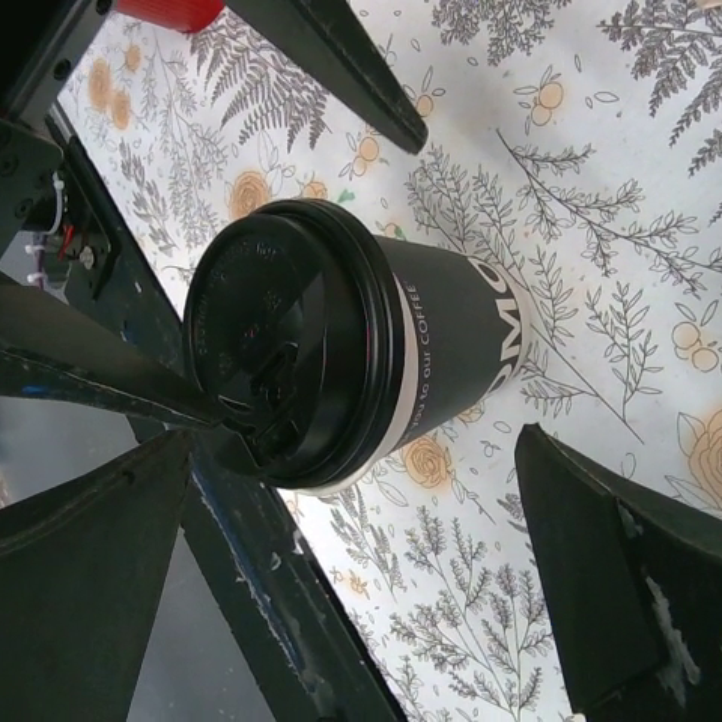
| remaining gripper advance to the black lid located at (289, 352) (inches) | 1.2 |
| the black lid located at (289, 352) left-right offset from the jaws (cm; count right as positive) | -1.8 |
